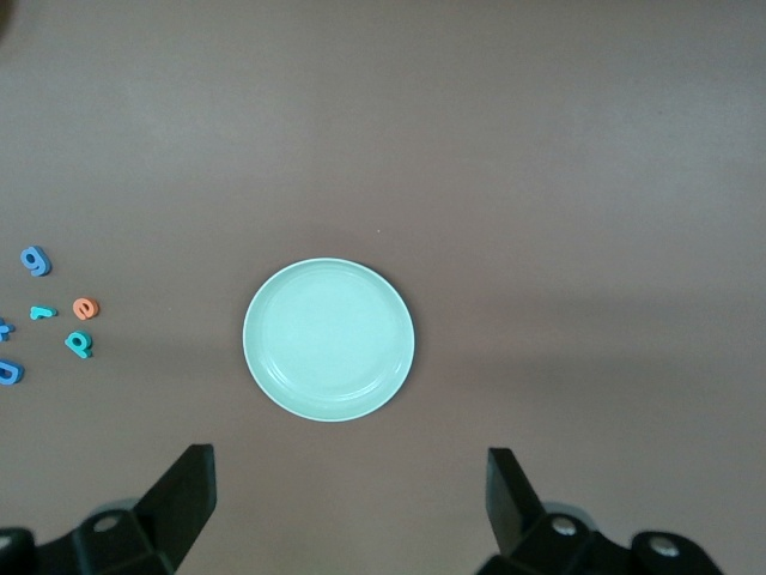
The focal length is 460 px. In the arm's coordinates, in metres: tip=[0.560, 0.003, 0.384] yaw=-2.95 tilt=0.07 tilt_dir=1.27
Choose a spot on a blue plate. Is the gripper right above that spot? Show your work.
Blue plate: pixel (328, 334)
Spot straight below the gripper: (384, 283)
Error right in the picture ≈ -0.068 m
Error up in the picture ≈ -0.064 m
Picture right, in the arm's axes = (cos(yaw), sin(yaw)) = (cos(-2.95), sin(-2.95)) = (-0.982, -0.190)
Picture up, in the arm's axes = (-sin(yaw), cos(yaw)) = (0.190, -0.982)
Move = error right × picture right + error up × picture up = -0.068 × (-0.982, -0.190) + (-0.064) × (0.190, -0.982) = (0.055, 0.076) m
Goal = tip + move = (0.560, 0.003) + (0.055, 0.076) = (0.615, 0.079) m
Length of the move = √(0.055² + 0.076²) = 0.094 m
Lined up (within 0.02 m)? 0.094 ≥ 0.02, so no
